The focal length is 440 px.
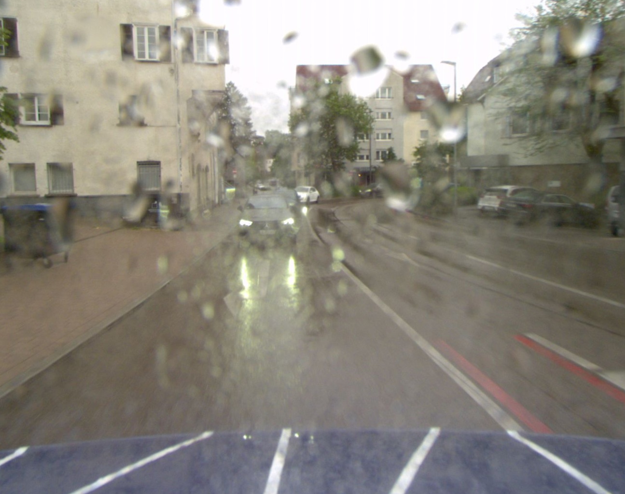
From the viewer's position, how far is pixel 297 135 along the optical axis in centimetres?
5245

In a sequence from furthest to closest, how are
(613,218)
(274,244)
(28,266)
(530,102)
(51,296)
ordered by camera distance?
(530,102) → (613,218) → (274,244) → (28,266) → (51,296)

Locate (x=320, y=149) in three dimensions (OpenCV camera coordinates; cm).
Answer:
(83, -1147, 5059)

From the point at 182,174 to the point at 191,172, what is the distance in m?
0.74

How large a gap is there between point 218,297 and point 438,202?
1910 centimetres

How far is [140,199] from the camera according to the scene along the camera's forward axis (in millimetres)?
17919

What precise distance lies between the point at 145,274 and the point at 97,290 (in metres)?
1.62

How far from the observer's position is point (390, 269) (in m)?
9.75

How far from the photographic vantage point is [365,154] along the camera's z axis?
5755 centimetres

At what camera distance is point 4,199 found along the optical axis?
16475 mm

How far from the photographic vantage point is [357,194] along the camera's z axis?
169 feet

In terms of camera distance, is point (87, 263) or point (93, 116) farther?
point (93, 116)

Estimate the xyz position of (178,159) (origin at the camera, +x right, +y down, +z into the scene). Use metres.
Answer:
(-5.74, -3.74, 18.11)

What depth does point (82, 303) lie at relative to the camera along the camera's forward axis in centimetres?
682

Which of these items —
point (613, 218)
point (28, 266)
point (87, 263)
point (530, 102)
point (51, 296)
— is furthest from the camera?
point (530, 102)

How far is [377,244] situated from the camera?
14.0 metres

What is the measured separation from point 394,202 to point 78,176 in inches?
1026

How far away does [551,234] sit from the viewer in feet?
54.2

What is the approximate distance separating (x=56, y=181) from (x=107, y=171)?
2.06 m

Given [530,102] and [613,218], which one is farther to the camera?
[530,102]

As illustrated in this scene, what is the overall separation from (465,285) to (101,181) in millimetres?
15060

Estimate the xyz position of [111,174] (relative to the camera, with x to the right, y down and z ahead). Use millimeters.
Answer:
(-8334, -3010, 17467)

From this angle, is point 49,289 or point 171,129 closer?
point 49,289
